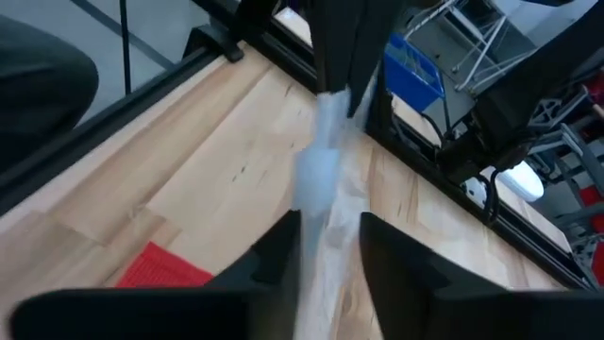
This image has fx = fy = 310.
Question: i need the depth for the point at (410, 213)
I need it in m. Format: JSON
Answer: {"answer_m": 0.389}

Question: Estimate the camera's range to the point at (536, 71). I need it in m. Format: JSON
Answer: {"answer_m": 0.351}

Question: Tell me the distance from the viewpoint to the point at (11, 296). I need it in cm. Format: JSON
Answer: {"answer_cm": 15.4}

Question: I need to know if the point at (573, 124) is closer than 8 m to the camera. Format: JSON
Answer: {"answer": true}

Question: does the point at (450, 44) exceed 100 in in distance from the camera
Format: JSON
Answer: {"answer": true}

